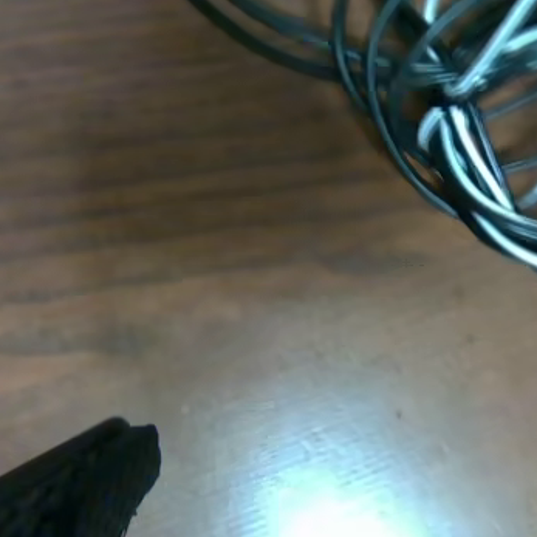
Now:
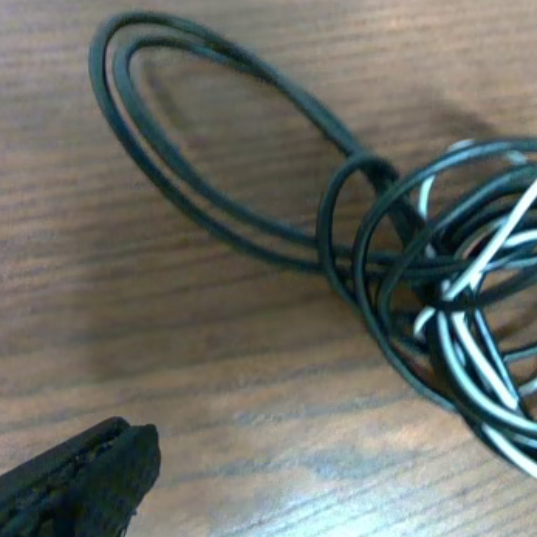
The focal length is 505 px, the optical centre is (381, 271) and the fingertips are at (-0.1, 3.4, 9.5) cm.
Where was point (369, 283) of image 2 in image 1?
[379, 86]
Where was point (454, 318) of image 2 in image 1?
[456, 120]
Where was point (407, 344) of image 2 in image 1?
[413, 152]
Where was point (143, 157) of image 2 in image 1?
out of view
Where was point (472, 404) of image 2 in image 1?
[469, 198]
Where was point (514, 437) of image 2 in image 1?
[506, 226]
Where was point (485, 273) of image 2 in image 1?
[485, 75]
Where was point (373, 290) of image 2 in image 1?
[383, 93]
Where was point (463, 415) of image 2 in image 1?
[461, 215]
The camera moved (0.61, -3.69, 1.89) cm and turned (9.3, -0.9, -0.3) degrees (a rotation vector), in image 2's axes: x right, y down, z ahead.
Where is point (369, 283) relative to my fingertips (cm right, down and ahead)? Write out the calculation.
In image 1: (379, 86)
Lens distortion: small
Without the rotation = (379, 86) rotated by (-9.3, 0.9, 0.3) degrees = (388, 174)
Shift in y = 174 - 283 = -109 px
Pixels from centre = 174 - 271 = -97 px
Depth = (focal length · move down - pixels from centre · move ahead) / shift = (505 · (-3.69) - (-97) · 1.89) / (-109) = (-1863.45 - (-183.33)) / (-109) = -1680.12 / (-109) = 15.4 cm
Right of the camera = (x - centre x) · depth / focal length = (369 - 381) · 15.4 / 505 = -0.4 cm
Down from the camera = (y - centre y) · depth / focal length = (283 - 271) · 15.4 / 505 = 0.4 cm
Offset = (right, down, depth) - fingertips = (-0.4, 0.4, 15.4) - (-0.1, 3.4, 9.5) = (-0.3, -3.0, 5.9) cm
Between the fingers? no
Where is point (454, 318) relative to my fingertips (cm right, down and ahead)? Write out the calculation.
In image 1: (456, 120)
Lens distortion: small
Without the rotation = (456, 120) rotated by (-9.3, 0.9, 0.3) degrees = (462, 206)
Shift in y = 206 - 318 = -112 px
Pixels from centre = 206 - 271 = -65 px
Depth = (focal length · move down - pixels from centre · move ahead) / shift = (505 · (-3.69) - (-65) · 1.89) / (-112) = (-1863.45 - (-122.85)) / (-112) = -1740.6 / (-112) = 15.5 cm
Right of the camera = (x - centre x) · depth / focal length = (454 - 381) · 15.5 / 505 = 2.2 cm
Down from the camera = (y - centre y) · depth / focal length = (318 - 271) · 15.5 / 505 = 1.4 cm
Offset = (right, down, depth) - fingertips = (2.2, 1.4, 15.5) - (-0.1, 3.4, 9.5) = (2.3, -2.0, 6.0) cm
Between the fingers? no
